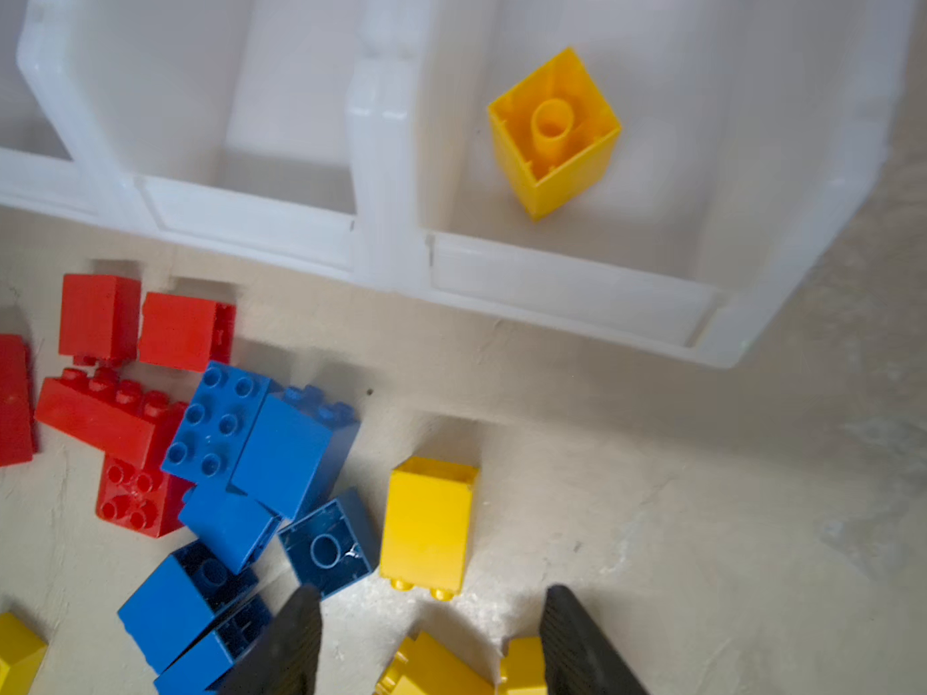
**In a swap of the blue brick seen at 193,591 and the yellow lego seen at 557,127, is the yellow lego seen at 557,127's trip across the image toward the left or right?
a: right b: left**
b

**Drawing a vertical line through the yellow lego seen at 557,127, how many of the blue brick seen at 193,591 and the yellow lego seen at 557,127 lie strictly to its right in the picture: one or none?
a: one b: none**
b

